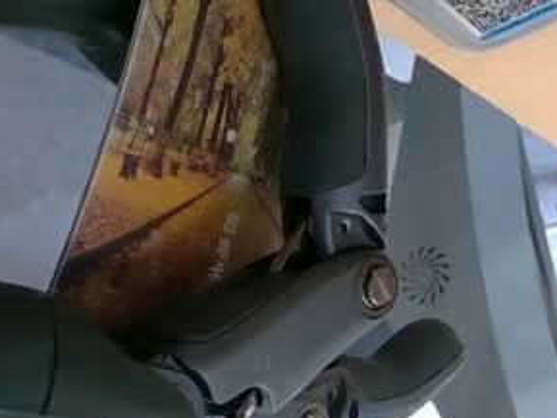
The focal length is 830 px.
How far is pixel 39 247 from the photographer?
7.333 feet

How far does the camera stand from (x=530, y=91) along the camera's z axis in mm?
280

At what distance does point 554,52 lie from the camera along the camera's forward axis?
0.847 feet

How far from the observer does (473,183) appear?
1.228 metres

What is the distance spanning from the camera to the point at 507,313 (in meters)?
1.183
